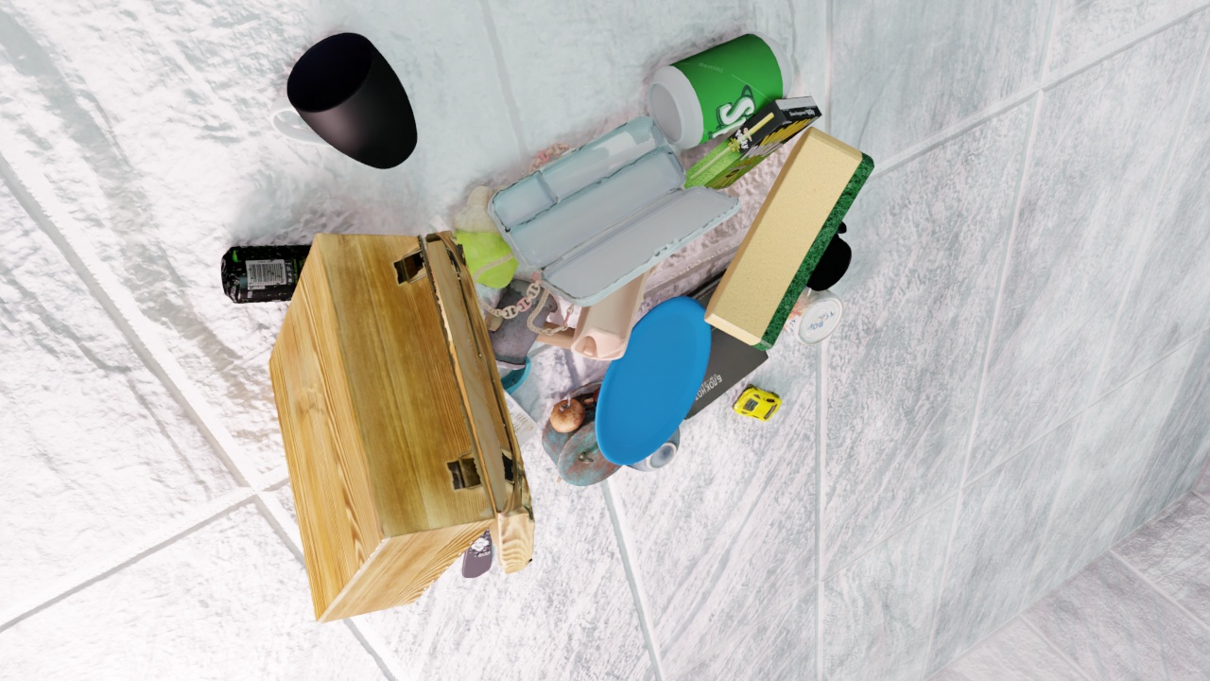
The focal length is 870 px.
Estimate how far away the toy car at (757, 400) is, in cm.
134.3
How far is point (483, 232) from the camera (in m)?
0.88
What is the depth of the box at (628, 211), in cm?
87.0
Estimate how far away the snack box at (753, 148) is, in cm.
96.4
